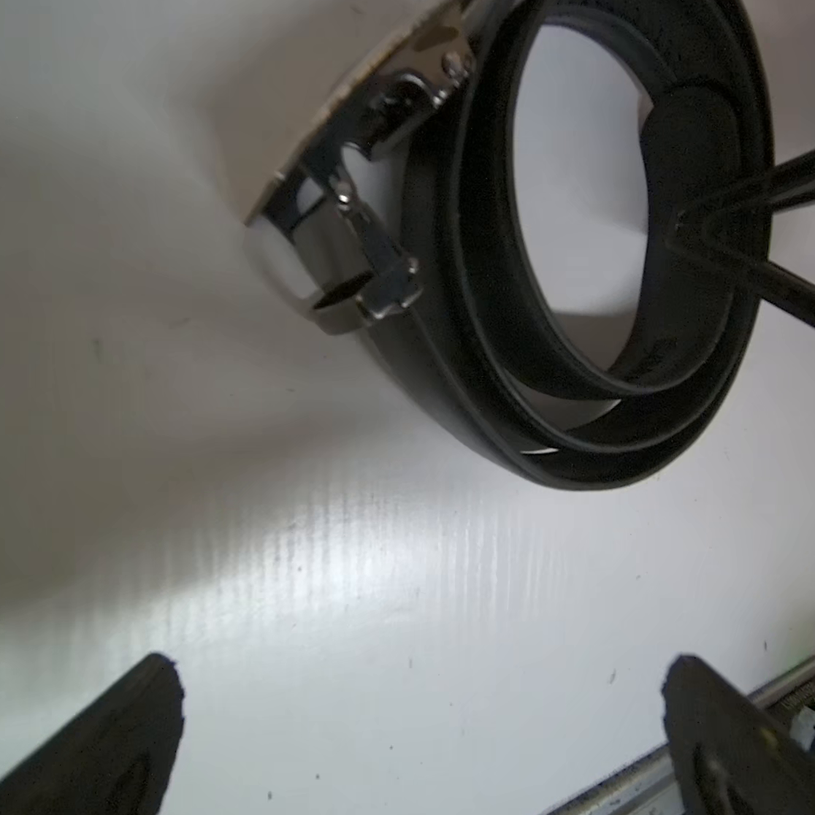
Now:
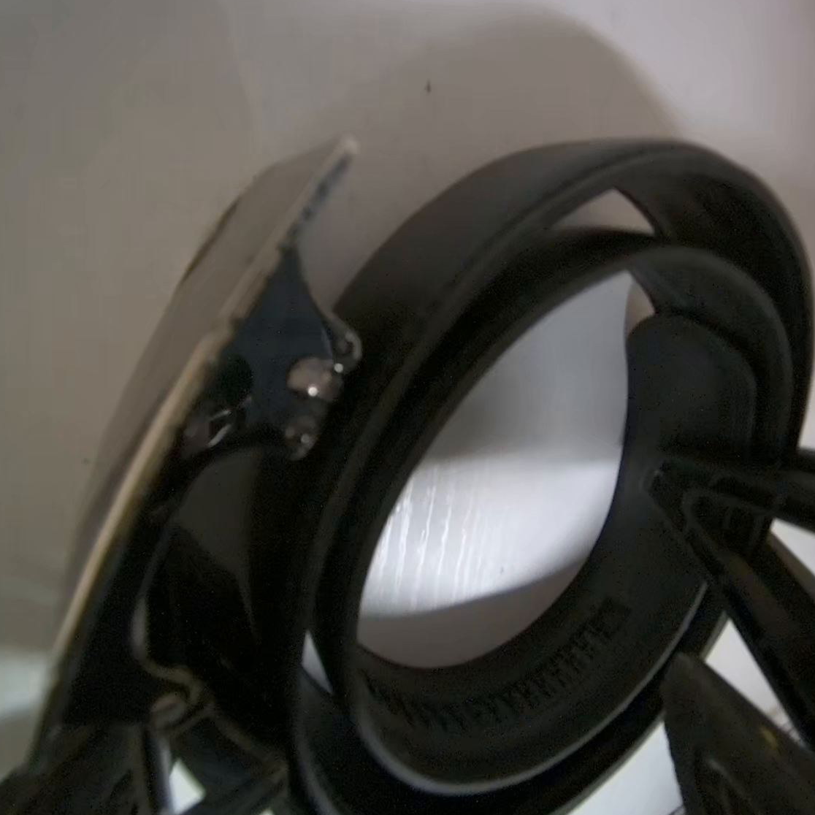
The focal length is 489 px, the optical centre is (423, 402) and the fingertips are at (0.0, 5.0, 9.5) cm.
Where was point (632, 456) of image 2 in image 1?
[658, 234]
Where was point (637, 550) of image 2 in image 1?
[671, 291]
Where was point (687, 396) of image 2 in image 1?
[689, 153]
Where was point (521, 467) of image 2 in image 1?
[573, 223]
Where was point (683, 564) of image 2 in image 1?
[710, 284]
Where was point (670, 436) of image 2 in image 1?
[682, 194]
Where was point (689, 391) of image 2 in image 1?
[690, 148]
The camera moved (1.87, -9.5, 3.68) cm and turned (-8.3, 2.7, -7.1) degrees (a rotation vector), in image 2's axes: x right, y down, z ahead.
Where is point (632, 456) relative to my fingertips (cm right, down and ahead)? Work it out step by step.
Same point in image 1: (658, 234)
Lens distortion: small
Without the rotation = (658, 234) rotated by (8.3, -2.7, 7.1) degrees = (667, 186)
Shift in y = 186 - 456 = -270 px
Pixels from centre = 186 - 402 = -216 px
Depth = (focal length * move down - pixels from centre * move ahead) / shift = (489 * (-9.5) - (-216) * 3.68) / (-270) = (-4645.5 - (-794.88)) / (-270) = -3850.62 / (-270) = 14.3 cm
Right of the camera = (x - centre x) * depth / focal length = (632 - 423) * 14.3 / 489 = 6.1 cm
Down from the camera = (y - centre y) * depth / focal length = (456 - 402) * 14.3 / 489 = 1.6 cm
Offset = (right, down, depth) - fingertips = (6.1, 1.6, 14.3) - (0.0, 5.0, 9.5) = (6.1, -3.4, 4.8) cm
Would the fingertips close on that exact spot? no
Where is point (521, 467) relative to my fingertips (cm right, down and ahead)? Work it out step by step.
Same point in image 1: (573, 223)
Lens distortion: small
Without the rotation = (573, 223) rotated by (8.3, -2.7, 7.1) degrees = (583, 161)
Shift in y = 161 - 467 = -306 px
Pixels from centre = 161 - 402 = -241 px
Depth = (focal length * move down - pixels from centre * move ahead) / shift = (489 * (-9.5) - (-241) * 3.68) / (-306) = (-4645.5 - (-886.88)) / (-306) = -3758.62 / (-306) = 12.3 cm
Right of the camera = (x - centre x) * depth / focal length = (521 - 423) * 12.3 / 489 = 2.5 cm
Down from the camera = (y - centre y) * depth / focal length = (467 - 402) * 12.3 / 489 = 1.6 cm
Offset = (right, down, depth) - fingertips = (2.5, 1.6, 12.3) - (0.0, 5.0, 9.5) = (2.5, -3.4, 2.8) cm
Would the fingertips close on that exact spot? no
